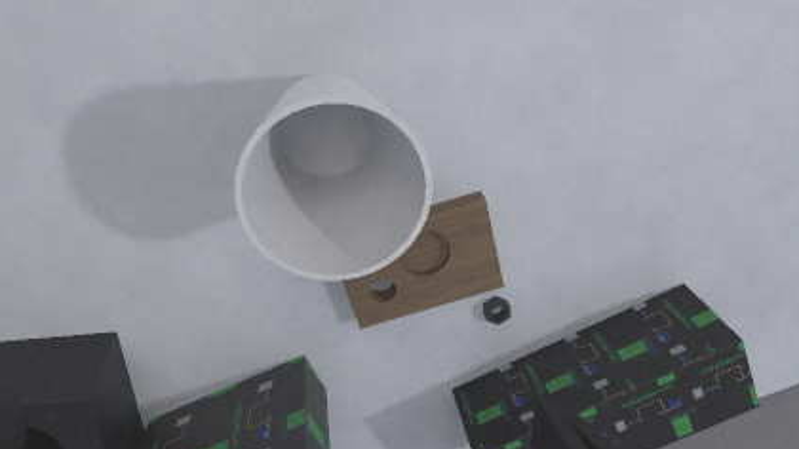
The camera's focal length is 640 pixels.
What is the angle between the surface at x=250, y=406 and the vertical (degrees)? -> 0
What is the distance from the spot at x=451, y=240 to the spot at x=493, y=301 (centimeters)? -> 6.2
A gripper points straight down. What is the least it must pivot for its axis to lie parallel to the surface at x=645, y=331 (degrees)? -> 0
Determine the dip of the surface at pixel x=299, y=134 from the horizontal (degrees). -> 0
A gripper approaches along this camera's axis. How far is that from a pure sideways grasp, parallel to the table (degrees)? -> 63
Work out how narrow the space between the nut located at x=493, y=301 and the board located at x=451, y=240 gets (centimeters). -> 1.4
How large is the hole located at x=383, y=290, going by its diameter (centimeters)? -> 1.7
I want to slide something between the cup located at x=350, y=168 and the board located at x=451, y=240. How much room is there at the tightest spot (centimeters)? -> 3.3
